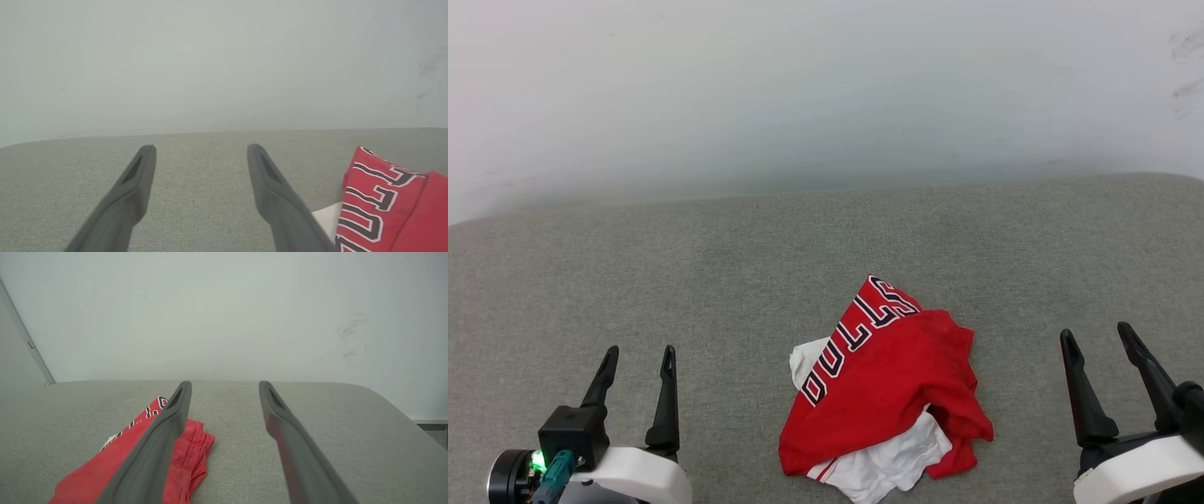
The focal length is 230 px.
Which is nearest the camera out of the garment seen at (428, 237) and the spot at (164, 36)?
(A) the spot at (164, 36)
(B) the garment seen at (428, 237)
B
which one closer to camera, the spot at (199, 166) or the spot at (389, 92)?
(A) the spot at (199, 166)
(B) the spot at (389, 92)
A
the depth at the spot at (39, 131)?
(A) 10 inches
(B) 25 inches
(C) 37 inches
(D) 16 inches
B
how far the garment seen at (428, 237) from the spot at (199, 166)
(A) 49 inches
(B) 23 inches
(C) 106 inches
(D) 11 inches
D
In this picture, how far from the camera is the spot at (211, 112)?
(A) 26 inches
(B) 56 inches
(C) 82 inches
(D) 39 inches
A
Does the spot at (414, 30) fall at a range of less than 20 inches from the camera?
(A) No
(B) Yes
A
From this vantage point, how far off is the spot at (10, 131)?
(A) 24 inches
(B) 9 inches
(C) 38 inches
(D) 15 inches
A
